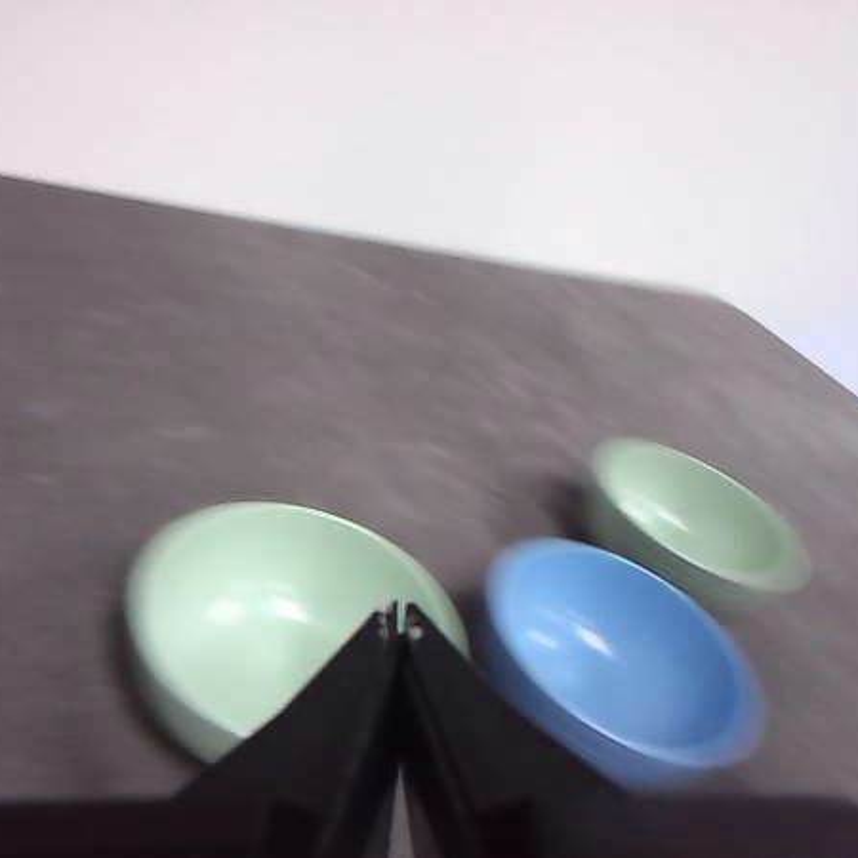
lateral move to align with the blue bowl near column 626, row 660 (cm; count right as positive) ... 12.4
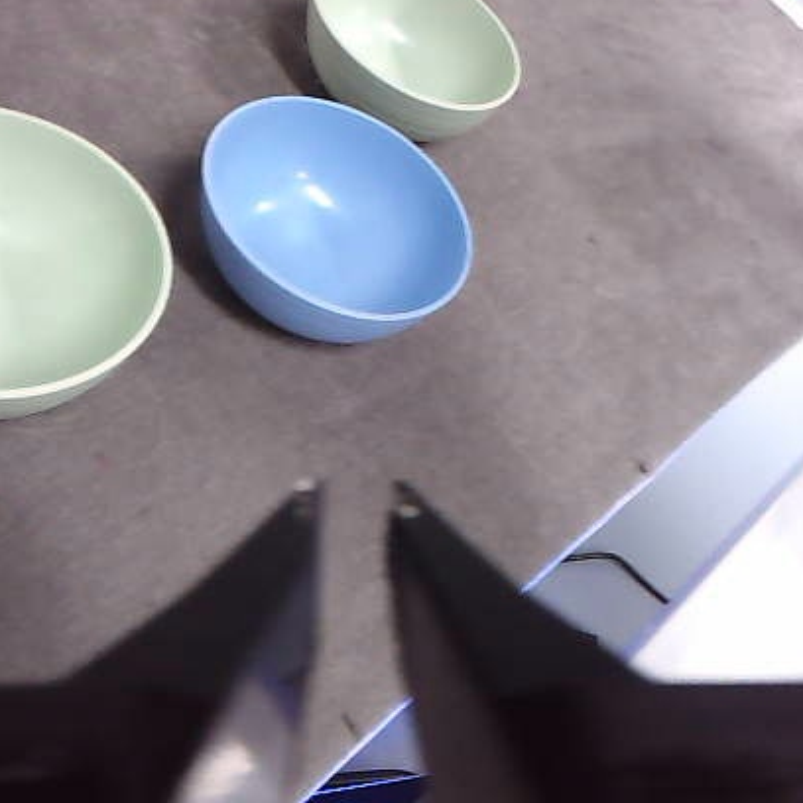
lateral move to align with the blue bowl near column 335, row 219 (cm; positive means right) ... -1.0
